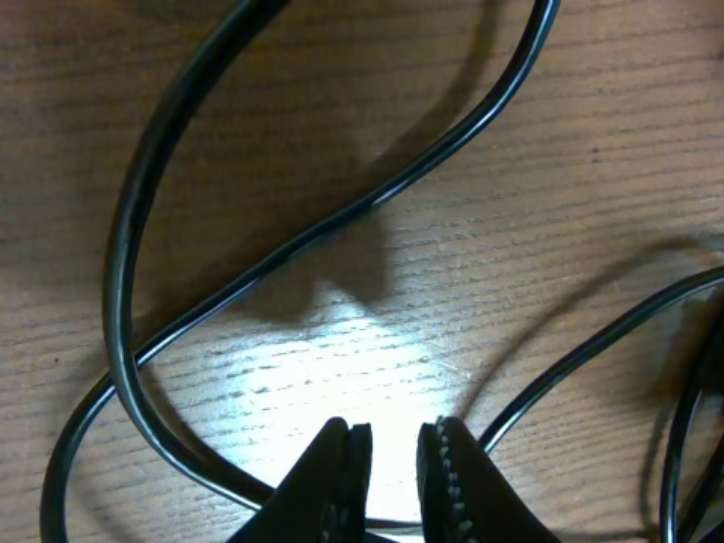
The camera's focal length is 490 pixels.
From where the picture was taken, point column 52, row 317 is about 4 in away.
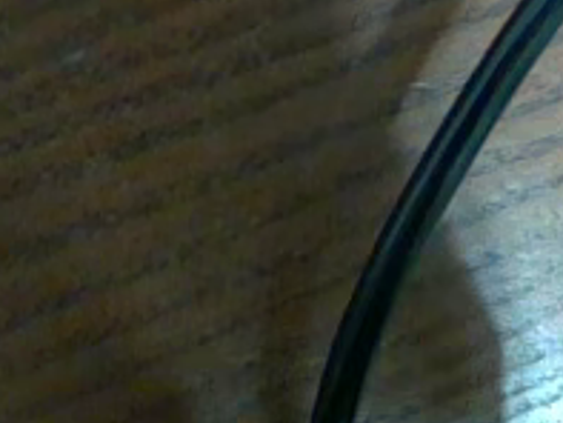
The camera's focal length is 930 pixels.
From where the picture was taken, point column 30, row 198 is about 3 in away.
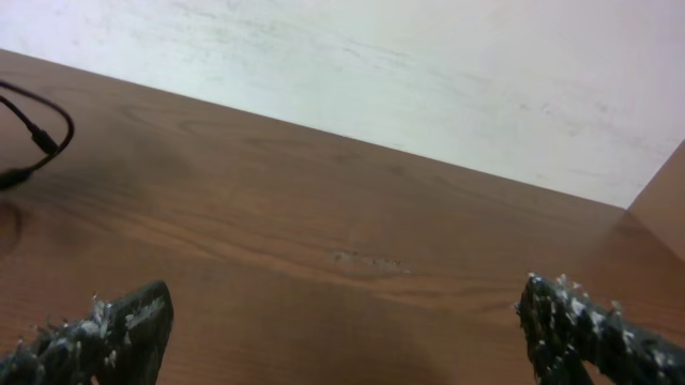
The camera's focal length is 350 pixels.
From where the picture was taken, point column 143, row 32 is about 21 in away.
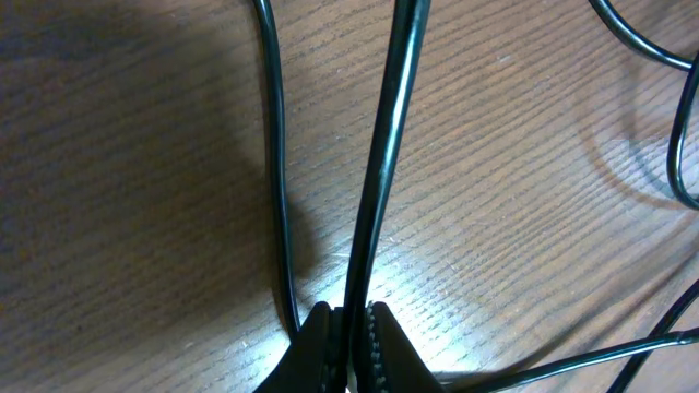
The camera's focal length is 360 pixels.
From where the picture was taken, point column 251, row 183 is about 4 in away.
